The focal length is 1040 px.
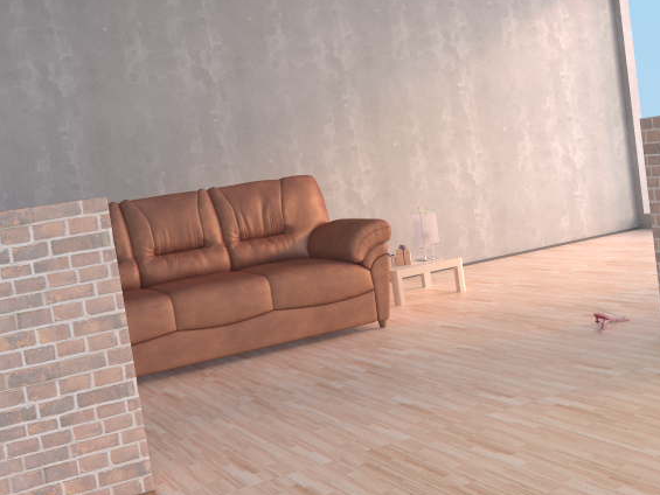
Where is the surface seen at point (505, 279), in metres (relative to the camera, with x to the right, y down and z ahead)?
(1.27, 0.23, 7.41)

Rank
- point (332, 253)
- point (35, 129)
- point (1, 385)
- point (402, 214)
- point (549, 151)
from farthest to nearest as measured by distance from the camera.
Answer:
1. point (549, 151)
2. point (402, 214)
3. point (35, 129)
4. point (332, 253)
5. point (1, 385)

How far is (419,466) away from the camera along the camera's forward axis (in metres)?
3.55

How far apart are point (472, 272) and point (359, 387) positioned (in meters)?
3.35

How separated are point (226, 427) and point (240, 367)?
1.25 metres

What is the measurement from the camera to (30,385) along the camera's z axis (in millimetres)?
3536

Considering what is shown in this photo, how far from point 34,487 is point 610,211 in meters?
6.62

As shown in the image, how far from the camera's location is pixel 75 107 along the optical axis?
282 inches

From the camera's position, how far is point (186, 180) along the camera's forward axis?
24.6 feet

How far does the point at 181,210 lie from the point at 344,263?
1.08m

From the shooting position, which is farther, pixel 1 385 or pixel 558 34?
pixel 558 34

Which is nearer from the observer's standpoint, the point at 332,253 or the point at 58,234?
the point at 58,234

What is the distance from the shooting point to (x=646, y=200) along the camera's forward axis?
9.13 metres

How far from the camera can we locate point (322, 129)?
791cm

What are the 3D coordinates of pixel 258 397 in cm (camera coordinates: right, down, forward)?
(-33, 71, 495)

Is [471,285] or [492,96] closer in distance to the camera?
[471,285]

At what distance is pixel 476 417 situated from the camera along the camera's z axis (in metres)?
4.03

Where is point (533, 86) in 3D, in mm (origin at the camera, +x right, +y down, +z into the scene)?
(1731, -1370, 8693)

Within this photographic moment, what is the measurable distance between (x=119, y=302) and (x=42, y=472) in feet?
1.99

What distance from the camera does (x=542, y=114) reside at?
874cm

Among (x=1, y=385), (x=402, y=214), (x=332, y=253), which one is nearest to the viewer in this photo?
(x=1, y=385)

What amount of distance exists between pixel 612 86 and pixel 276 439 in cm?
600

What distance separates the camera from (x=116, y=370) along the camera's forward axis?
12.0ft
